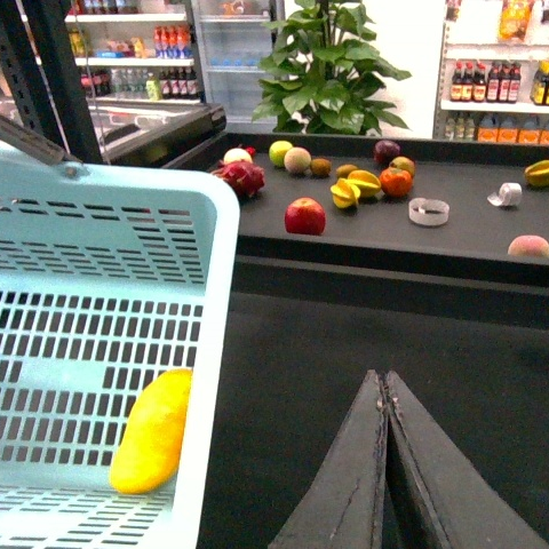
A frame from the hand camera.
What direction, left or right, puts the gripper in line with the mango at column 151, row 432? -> left
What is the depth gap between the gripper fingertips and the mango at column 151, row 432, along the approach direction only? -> about 220mm
